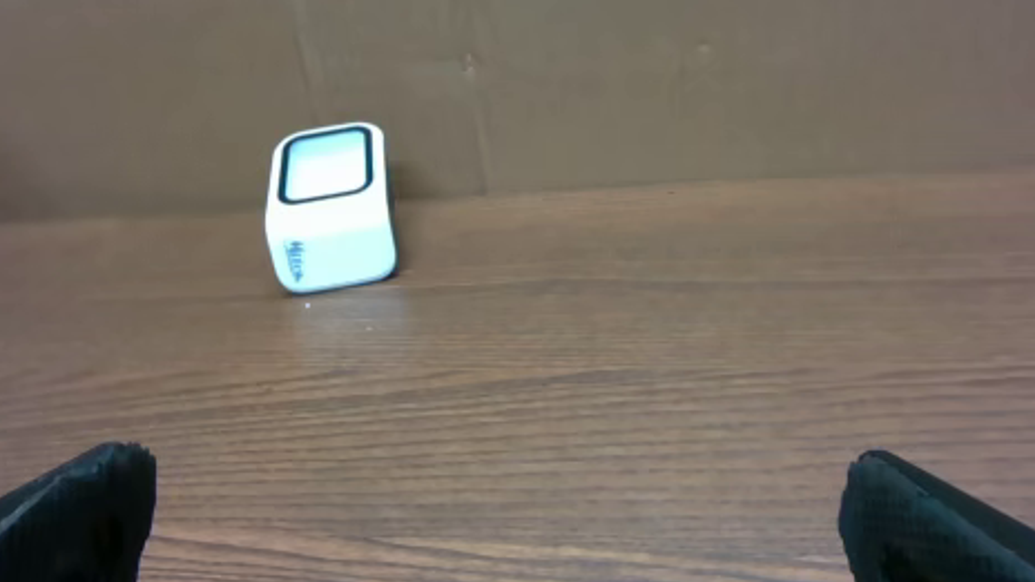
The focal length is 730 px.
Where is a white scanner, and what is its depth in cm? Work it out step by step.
Pixel: (331, 208)
Edge pixels: (266, 216), (392, 200)
Apparent size = sqrt((392 - 266)**2 + (216 - 200)**2) = 127 px
Physical size ~ 8.9 cm
Distance = focal length * physical size / apparent size = 730 * 8.9 / 127 = 51.2 cm
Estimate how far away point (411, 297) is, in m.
0.509
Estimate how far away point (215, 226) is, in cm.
67.4
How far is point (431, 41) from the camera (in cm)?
60.3
